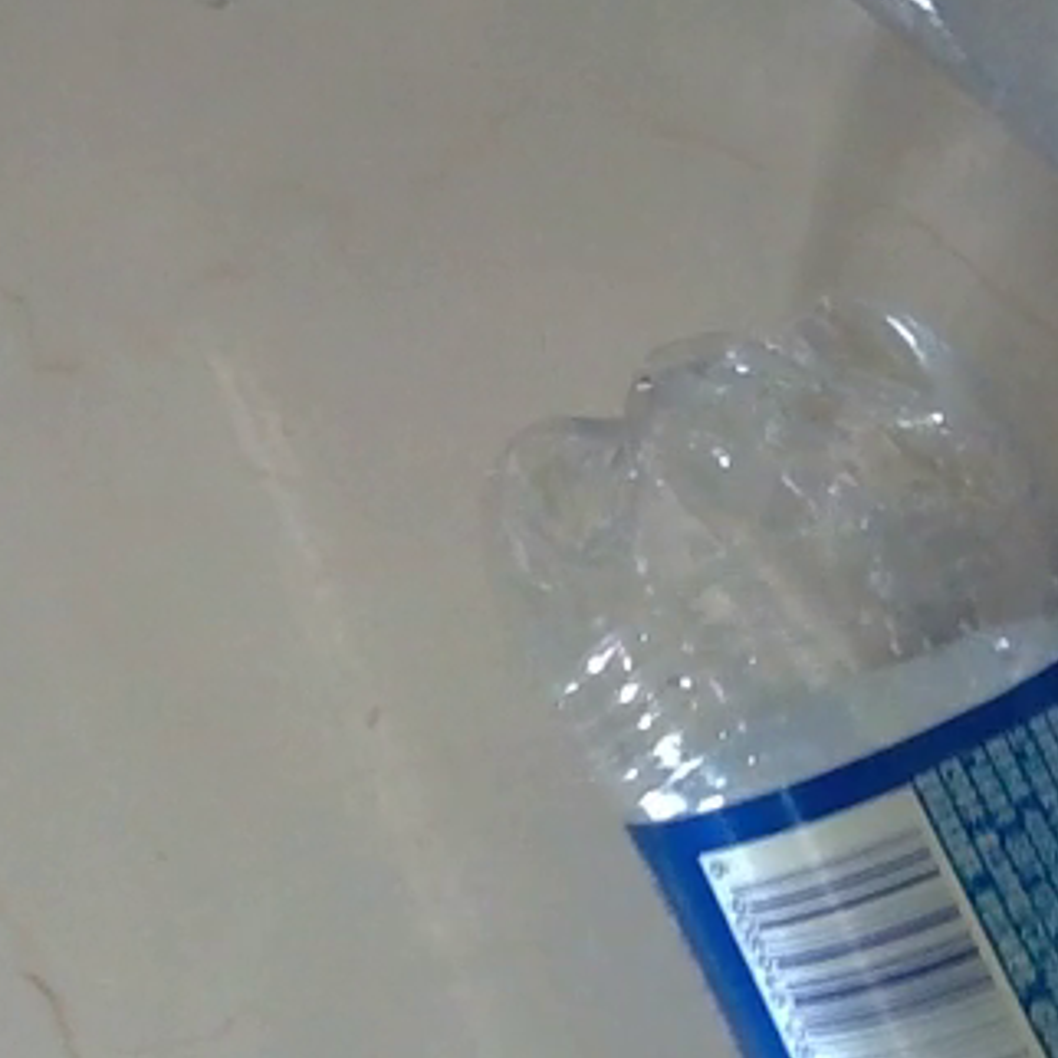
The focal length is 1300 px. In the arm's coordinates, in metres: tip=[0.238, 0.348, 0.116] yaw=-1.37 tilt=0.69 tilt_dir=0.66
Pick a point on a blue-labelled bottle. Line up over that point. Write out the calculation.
Blue-labelled bottle: at (869, 750)
Going straight down, the gripper lands at: (602, 760)
Offset right in the picture ≈ 0.027 m
Offset up in the picture ≈ 0.004 m
Picture right, in the arm's axes = (cos(yaw), sin(yaw)) = (cos(-1.37), sin(-1.37)) = (0.199, -0.980)
Picture up, in the arm's axes = (-sin(yaw), cos(yaw)) = (0.980, 0.199)
Move = offset right × picture right + offset up × picture up = 0.027 × (0.199, -0.980) + 0.004 × (0.980, 0.199) = (0.009, -0.026) m
Target = tip + move = (0.238, 0.348) + (0.009, -0.026) = (0.247, 0.322) m
Length of the move = √(0.009² + (-0.026)²) = 0.028 m
Lined up before the move (within 0.02 m)? 0.028 ≥ 0.02, so no
